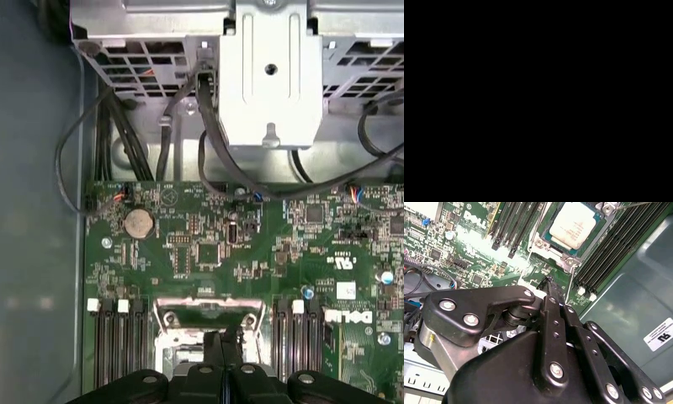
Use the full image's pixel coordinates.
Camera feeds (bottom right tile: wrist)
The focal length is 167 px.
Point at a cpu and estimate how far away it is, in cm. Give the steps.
Pixel: (574, 225)
Edge pixels: (558, 214), (589, 234)
Apparent size = sqrt((589 - 558)^2 + (234 - 214)^2) = 37 px
True size: about 4.3 cm
Depth = focal length * true size / apparent size = 167 * 4.3 / 37 = 19.4 cm
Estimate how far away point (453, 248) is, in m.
0.21
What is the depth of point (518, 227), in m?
0.19
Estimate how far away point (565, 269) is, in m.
0.23
